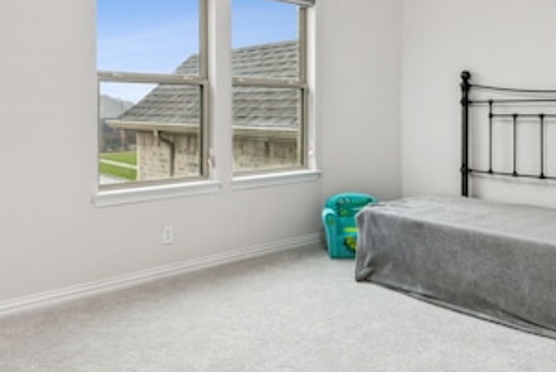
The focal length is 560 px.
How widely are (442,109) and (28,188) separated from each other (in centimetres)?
309

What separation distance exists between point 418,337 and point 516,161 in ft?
6.19

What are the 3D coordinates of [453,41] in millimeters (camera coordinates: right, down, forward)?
(1374, -1138, 4345)

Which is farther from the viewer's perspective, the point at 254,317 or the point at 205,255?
the point at 205,255

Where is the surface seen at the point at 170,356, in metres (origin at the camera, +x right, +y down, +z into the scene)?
(-0.48, 0.74, 2.61)

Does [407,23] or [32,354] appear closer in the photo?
[32,354]

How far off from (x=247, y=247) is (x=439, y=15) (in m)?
2.35

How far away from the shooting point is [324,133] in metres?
4.47

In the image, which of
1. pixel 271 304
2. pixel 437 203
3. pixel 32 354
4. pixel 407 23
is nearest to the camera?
pixel 32 354

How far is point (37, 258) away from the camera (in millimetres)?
3149

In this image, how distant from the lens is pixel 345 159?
181 inches

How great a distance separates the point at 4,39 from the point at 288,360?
2139mm

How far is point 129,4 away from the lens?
11.2 feet

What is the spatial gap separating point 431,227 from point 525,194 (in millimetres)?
1152

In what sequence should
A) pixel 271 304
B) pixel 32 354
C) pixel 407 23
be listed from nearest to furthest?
pixel 32 354 → pixel 271 304 → pixel 407 23

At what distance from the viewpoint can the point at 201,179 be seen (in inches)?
154

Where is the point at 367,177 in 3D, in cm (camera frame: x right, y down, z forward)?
(73, -8, 469)

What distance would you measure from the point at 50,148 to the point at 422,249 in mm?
2207

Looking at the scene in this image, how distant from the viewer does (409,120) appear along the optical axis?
15.4ft

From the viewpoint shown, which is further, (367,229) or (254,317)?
(367,229)

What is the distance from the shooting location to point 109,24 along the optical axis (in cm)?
331

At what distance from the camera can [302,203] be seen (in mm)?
4447

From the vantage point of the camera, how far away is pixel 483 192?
4343 millimetres
